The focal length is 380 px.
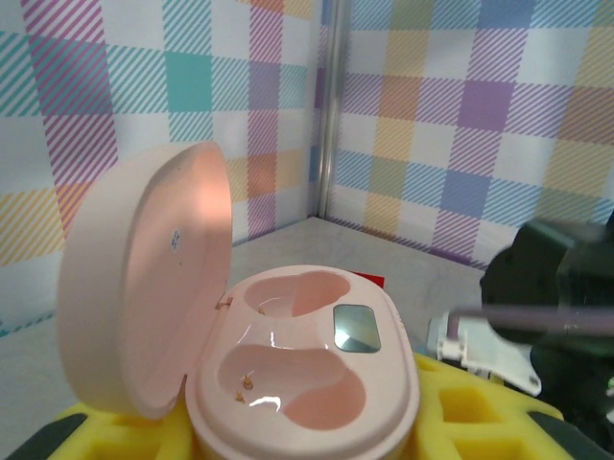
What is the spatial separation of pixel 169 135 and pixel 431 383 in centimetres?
60.3

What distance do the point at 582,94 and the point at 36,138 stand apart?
0.818 metres

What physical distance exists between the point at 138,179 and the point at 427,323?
1.793 ft

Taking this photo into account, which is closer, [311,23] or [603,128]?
[603,128]

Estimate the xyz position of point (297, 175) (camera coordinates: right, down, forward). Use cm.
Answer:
(-0.9, -13.2, 89.8)

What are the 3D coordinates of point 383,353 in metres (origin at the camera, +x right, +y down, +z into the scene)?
(0.014, 0.021, 0.066)

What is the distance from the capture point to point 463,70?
72.2 centimetres

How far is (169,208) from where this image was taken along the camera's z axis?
7.1 centimetres

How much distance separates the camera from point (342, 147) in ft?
3.043

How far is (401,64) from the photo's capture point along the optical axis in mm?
790

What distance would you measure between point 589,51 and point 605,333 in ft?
2.055

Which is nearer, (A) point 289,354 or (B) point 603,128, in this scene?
(A) point 289,354

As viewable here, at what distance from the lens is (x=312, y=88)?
854 mm

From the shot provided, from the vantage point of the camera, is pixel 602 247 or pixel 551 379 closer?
pixel 602 247

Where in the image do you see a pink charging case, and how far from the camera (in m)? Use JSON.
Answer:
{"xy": [317, 364], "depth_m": 0.065}

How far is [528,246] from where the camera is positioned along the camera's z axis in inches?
8.15

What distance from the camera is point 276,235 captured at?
813 mm

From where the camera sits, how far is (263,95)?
73.8cm
